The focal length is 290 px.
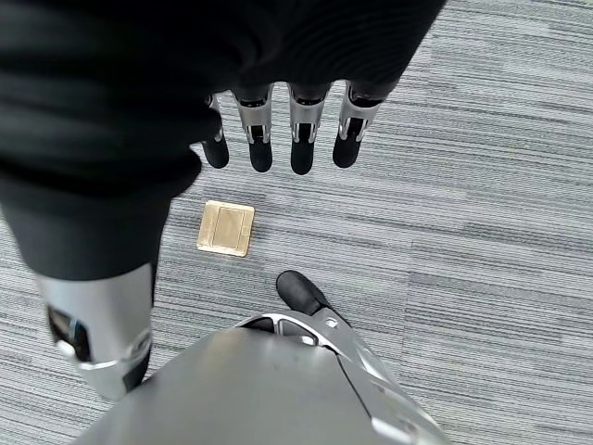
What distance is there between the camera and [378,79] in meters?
0.088

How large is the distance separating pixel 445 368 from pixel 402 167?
41.1cm

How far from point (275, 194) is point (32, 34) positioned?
1.953 feet

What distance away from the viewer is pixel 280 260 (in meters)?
0.610

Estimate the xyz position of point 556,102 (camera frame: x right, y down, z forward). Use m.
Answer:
(0.581, -0.285, 0.615)

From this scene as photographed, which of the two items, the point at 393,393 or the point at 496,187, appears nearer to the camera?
the point at 393,393

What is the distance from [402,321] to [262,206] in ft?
1.211

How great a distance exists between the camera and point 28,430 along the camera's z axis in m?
0.608

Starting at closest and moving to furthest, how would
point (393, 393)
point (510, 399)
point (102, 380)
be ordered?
point (102, 380) → point (393, 393) → point (510, 399)

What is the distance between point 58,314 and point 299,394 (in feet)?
0.336

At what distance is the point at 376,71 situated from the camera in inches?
3.22

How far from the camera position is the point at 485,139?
24.25 inches

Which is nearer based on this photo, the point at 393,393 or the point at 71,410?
the point at 393,393

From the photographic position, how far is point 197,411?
0.350ft

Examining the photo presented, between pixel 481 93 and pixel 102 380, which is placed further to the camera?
pixel 481 93

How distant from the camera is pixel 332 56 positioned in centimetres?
7.0

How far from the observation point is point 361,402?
0.140m

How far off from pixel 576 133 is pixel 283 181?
0.620m

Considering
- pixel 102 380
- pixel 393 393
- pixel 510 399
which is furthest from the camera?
pixel 510 399

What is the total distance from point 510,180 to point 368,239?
316 mm

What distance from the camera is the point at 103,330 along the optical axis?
0.065 m

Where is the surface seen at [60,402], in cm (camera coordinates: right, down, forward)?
(-46.3, 34.7, 60.9)

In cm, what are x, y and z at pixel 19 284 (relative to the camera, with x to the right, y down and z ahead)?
(-58.0, 10.5, 64.7)
